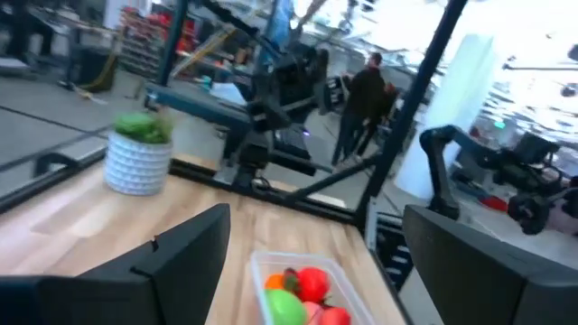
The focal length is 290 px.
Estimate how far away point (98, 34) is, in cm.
370.3
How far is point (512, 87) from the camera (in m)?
3.253
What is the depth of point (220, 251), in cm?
9.4
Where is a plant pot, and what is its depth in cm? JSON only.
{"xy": [137, 162], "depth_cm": 58.2}
